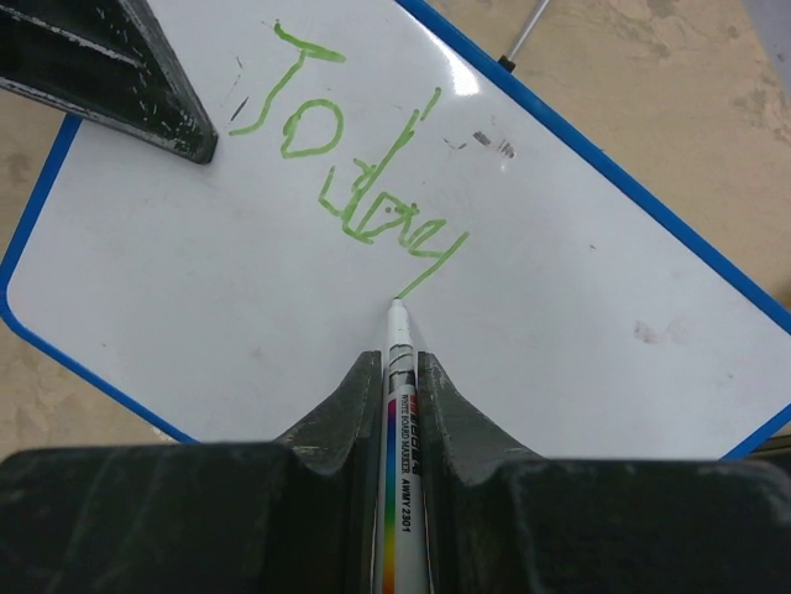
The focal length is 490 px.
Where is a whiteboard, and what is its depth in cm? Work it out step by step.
Pixel: (218, 291)
Edge pixels: (29, 207), (699, 238)
Span in the image = sqrt((699 - 29)**2 + (238 - 207)**2) = 671 px
Actual span ~ 25.8 cm
Depth = focal length * actual span / span in the image = 490 * 25.8 / 671 = 18.8 cm
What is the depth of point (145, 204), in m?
0.189
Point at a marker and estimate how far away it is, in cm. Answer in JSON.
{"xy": [402, 562], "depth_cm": 8.8}
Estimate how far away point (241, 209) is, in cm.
18.6
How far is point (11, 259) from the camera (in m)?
0.201
